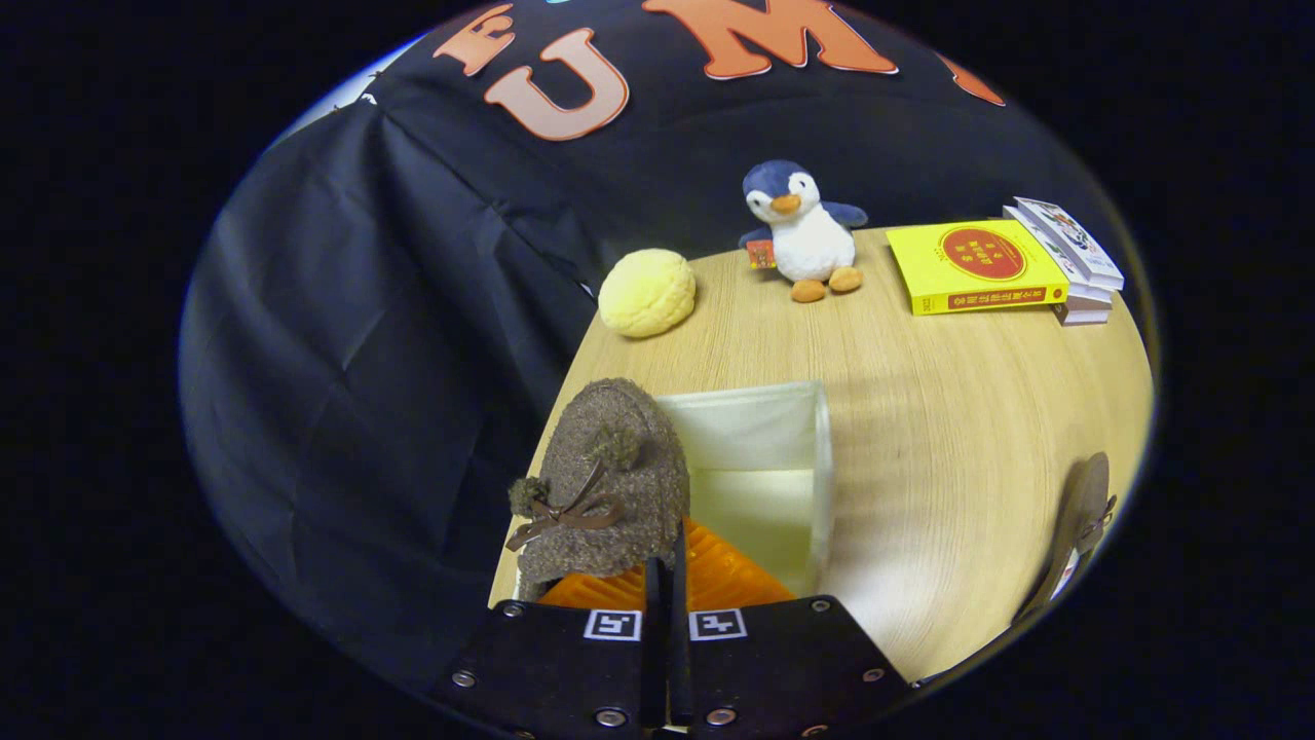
1. Is the width of the yellow round cushion seen at (645, 294) small enough for fingers that open to 7 cm?
(a) No
(b) Yes
(a) No
2. In the wrist camera image, does the brown fuzzy shoe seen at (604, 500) need to be moved right or left to be at the plush penguin?
(a) right
(b) left
(a) right
3. Select farther or closer: relative to the camera, which way must the brown fuzzy shoe move to reach the yellow round cushion seen at (645, 294)?
(a) closer
(b) farther
(b) farther
4. quick depth q: does the brown fuzzy shoe need to go farther from the cam or closer to the cam to get to the plush penguin?
(a) closer
(b) farther
(b) farther
5. The plush penguin won't move. To reach it, does the brown fuzzy shoe go up or down in the image?
(a) down
(b) up
(b) up
6. vertically in the picture, does the brown fuzzy shoe go down or up to reach the yellow round cushion seen at (645, 294)?
(a) up
(b) down
(a) up
